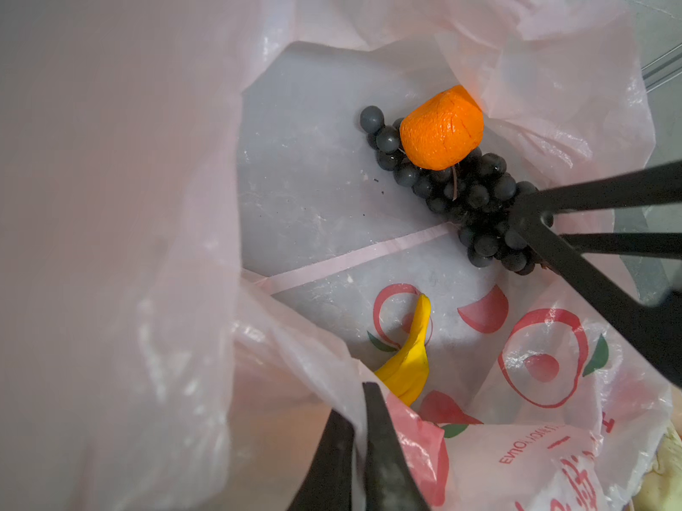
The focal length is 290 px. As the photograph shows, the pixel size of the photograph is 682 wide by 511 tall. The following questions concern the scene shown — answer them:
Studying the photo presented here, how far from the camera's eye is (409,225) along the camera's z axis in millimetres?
233

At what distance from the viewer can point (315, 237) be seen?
0.192 meters

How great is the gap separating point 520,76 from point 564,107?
0.126 ft

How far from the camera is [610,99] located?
0.160m

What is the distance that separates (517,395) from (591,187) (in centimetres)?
14.4

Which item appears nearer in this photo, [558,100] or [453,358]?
[558,100]

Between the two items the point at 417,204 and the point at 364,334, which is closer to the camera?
the point at 364,334

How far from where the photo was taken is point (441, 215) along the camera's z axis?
0.246 metres

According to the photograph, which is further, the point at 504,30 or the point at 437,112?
the point at 437,112

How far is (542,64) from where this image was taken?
0.158 m

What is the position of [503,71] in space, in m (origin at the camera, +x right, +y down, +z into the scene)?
(0.099, -0.105, 0.166)

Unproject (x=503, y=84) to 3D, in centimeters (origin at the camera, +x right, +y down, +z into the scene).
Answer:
(10.3, -10.1, 17.2)

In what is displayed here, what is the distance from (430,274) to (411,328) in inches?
1.95

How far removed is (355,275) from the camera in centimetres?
19.7

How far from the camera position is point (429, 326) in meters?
0.210

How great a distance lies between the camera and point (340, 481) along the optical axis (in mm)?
63

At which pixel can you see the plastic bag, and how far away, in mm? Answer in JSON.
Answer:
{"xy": [547, 87], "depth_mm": 168}
